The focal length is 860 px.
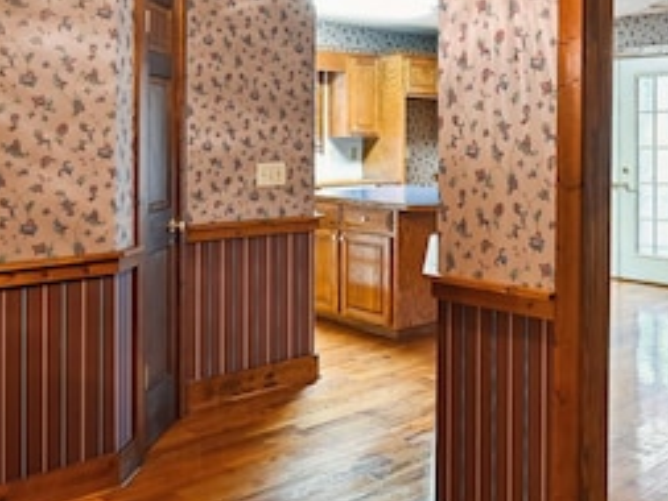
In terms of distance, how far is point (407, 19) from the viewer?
25.7 ft

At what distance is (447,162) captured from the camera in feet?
9.00

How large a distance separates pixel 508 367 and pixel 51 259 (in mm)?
1739

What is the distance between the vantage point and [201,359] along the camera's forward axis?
4.56 m

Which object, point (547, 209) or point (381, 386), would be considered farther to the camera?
point (381, 386)

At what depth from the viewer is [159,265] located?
4.17 m

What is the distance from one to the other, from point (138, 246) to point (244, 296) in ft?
3.17

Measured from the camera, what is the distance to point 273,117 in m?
4.61

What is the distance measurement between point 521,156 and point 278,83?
2.37 metres

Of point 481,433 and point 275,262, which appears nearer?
point 481,433

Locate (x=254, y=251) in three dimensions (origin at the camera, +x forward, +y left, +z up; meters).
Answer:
(4.69, 0.38, 0.01)

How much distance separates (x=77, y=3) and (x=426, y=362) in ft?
9.17

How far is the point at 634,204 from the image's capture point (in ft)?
24.1

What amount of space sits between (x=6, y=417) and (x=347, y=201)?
2.90 metres

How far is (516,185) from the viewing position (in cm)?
249

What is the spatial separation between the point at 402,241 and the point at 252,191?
122 cm

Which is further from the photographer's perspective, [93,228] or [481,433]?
[93,228]

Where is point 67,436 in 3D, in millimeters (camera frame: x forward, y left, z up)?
(3518, 929, -658)

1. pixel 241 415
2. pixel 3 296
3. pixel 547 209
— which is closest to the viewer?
pixel 547 209

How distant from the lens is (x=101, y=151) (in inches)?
136

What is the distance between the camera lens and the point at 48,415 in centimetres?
347

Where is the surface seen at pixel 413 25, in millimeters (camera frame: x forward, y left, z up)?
(8242, -771, 2201)

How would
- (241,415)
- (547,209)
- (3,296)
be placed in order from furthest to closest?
1. (241,415)
2. (3,296)
3. (547,209)
